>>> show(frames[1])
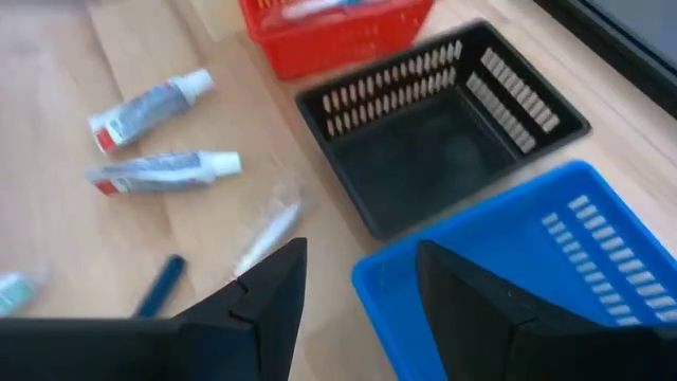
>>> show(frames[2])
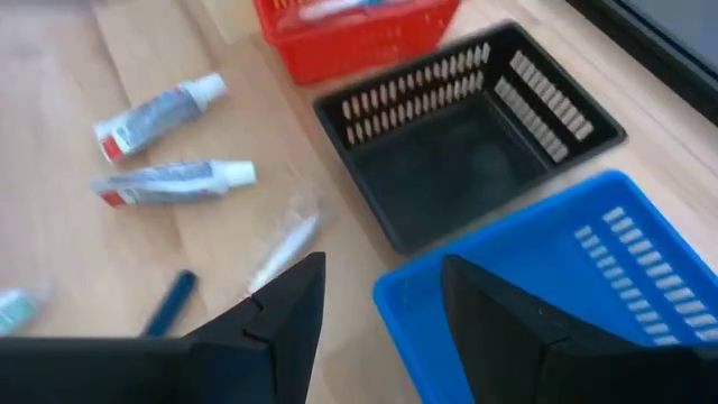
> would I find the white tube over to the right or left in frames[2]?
left
